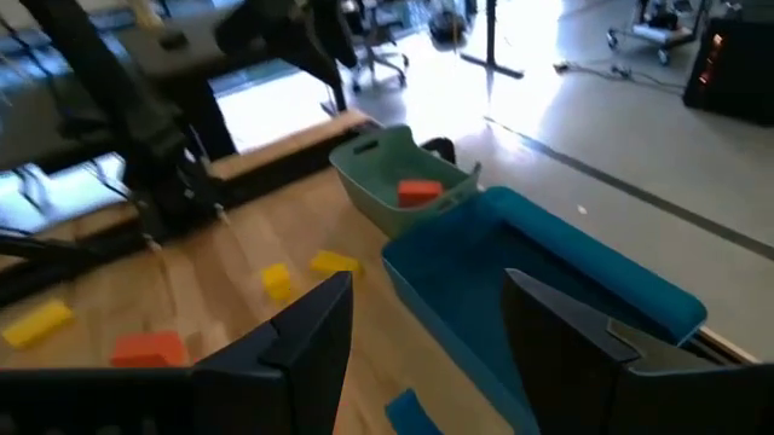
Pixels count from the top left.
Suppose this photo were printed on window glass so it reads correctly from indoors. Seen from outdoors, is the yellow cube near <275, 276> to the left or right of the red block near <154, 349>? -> left
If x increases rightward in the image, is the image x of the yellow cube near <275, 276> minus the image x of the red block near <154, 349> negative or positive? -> positive
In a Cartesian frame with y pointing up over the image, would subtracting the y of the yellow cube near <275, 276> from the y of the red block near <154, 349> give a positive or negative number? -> negative
